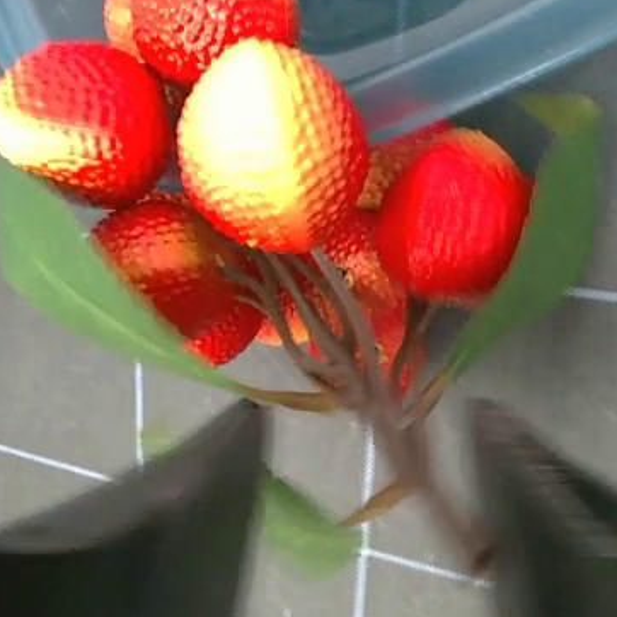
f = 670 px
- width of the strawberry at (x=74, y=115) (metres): 0.037
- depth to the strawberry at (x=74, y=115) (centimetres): 13.3
